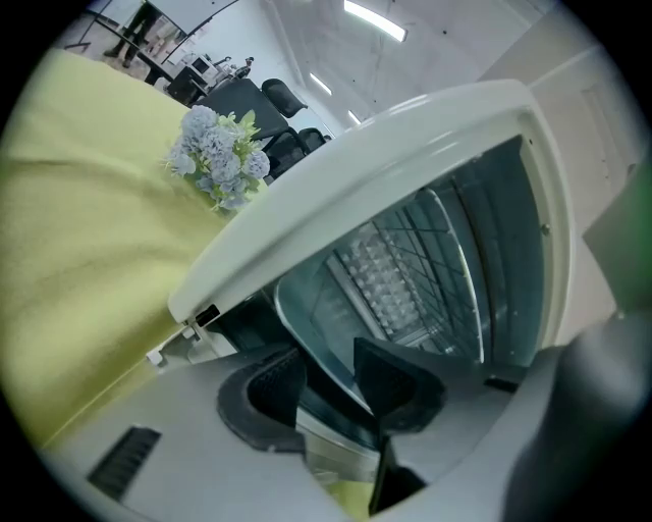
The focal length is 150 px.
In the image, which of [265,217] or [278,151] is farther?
[278,151]

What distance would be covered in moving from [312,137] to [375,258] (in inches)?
45.29

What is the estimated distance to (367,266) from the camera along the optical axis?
1.035 ft

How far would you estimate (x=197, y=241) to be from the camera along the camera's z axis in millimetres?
138

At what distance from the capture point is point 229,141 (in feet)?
0.47

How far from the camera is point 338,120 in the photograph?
3684 mm

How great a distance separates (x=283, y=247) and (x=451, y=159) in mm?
75

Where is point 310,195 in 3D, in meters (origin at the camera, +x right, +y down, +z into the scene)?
(-0.006, -0.022, 0.046)

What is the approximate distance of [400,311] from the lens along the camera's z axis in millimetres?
332

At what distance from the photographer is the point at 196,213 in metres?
0.15

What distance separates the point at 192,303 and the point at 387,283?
32.6 centimetres

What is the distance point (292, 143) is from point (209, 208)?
3.791 feet

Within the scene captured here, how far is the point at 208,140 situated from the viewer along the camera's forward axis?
12.7 cm

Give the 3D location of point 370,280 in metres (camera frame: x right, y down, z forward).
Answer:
(0.090, 0.038, 0.322)

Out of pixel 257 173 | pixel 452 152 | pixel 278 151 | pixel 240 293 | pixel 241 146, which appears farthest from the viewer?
pixel 278 151

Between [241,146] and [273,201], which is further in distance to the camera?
[241,146]

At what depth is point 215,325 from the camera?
8.7cm
